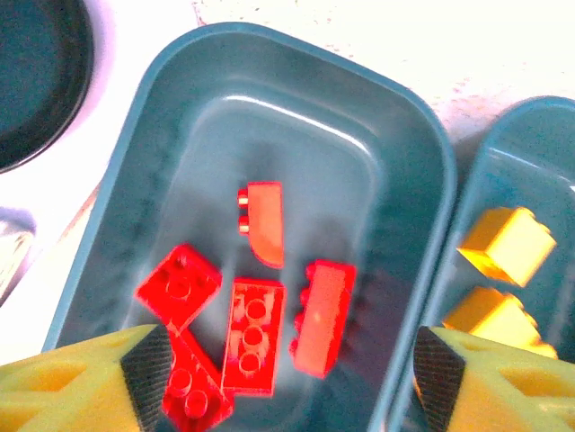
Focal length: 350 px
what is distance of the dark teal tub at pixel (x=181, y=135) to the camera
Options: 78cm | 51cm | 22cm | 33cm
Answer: 22cm
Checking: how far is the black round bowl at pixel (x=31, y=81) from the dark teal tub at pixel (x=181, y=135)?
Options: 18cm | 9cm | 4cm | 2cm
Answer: 9cm
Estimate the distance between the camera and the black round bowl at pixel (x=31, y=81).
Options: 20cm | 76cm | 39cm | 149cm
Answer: 20cm
